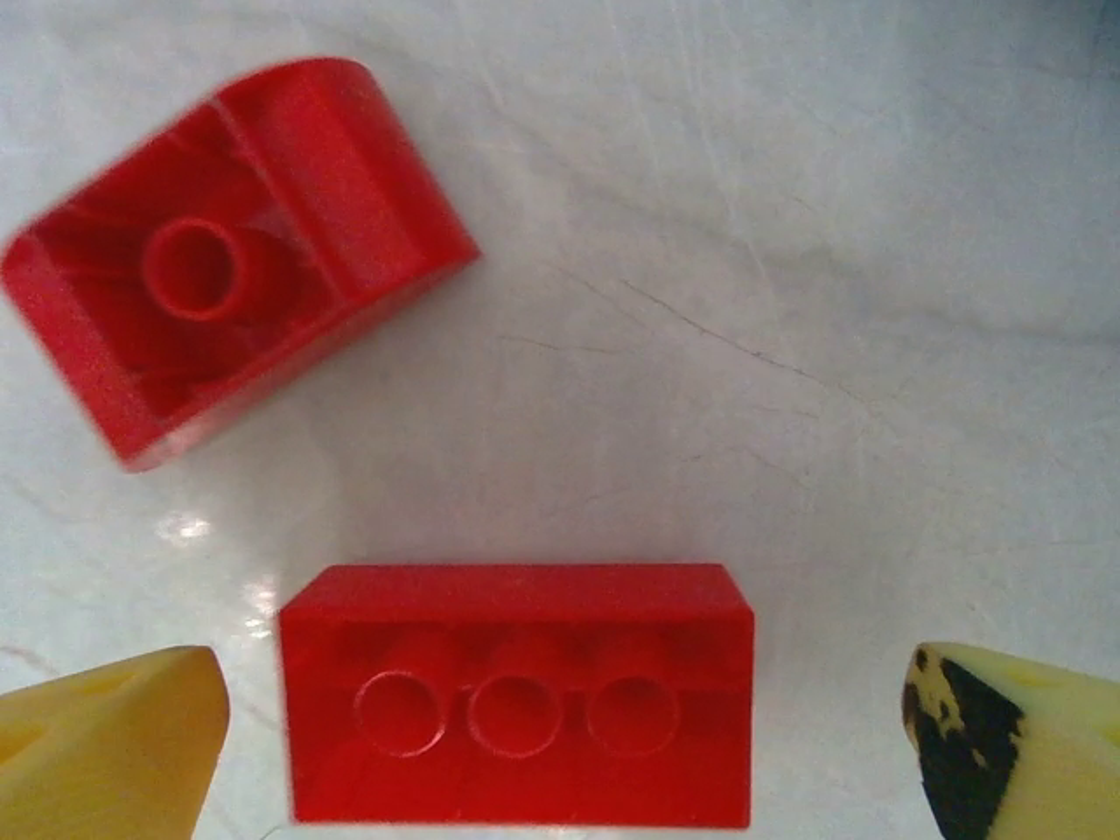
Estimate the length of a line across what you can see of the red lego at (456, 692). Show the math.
Physical span ≈ 6.4 cm
Edge pixels: (286, 690), (750, 696)
Span in pixels = √((750 - 286)² + (696 - 690)²) = 464 px
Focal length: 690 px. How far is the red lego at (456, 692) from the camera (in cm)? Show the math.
Distance from the camera = focal length · physical span / span in pixels = 690 · 6.4 / 464 = 9.5 cm
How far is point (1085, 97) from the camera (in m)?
0.101
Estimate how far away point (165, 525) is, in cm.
11.5
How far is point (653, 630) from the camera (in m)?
0.093
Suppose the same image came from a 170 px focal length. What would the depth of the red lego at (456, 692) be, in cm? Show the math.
Distance from the camera = focal length · physical span / span in pixels = 170 · 6.4 / 464 = 2.3 cm
